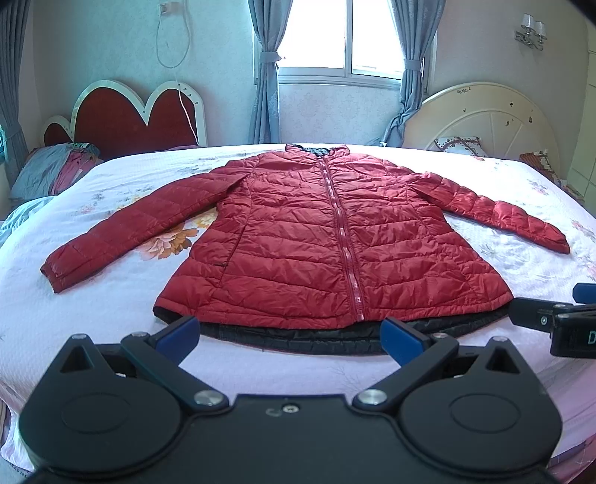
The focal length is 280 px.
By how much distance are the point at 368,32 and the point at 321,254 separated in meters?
1.718

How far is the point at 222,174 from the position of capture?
0.565m

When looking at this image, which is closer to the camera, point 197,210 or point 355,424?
point 355,424

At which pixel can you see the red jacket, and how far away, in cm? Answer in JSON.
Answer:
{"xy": [335, 238], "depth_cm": 38.2}

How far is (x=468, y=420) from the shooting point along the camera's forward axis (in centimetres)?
4.6

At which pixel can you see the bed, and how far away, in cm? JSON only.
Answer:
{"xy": [112, 298], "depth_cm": 30.3}

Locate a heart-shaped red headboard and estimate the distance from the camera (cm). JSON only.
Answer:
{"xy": [138, 115], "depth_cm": 140.3}

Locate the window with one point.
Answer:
(350, 37)

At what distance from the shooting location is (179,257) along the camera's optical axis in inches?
14.81

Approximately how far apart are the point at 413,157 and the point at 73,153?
1774 millimetres

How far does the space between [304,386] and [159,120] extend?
175.2 cm

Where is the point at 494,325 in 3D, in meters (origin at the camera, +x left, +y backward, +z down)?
(-0.255, -0.273, 0.090)

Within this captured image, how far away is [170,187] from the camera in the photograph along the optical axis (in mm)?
516

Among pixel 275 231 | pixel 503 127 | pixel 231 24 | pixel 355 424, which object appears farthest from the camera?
pixel 503 127

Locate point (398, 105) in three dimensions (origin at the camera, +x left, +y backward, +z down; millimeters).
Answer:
(-701, -1537, -970)

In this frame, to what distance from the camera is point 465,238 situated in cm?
42.7

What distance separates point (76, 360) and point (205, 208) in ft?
1.405

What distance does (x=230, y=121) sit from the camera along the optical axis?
1553mm

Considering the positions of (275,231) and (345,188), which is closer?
(275,231)

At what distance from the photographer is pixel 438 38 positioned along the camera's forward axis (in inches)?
47.21

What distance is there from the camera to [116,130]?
143.1 centimetres
